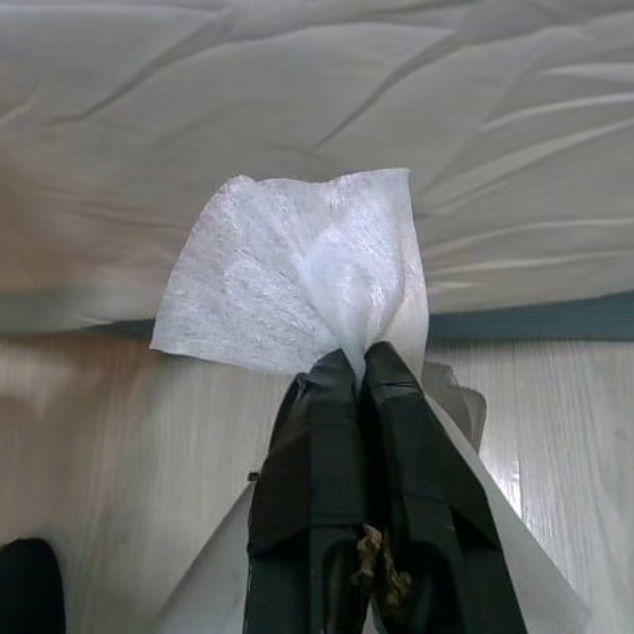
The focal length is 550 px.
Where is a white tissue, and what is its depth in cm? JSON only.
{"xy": [298, 276], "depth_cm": 11.3}
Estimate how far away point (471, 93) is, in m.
0.203
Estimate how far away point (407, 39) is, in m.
0.184
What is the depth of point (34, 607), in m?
0.520
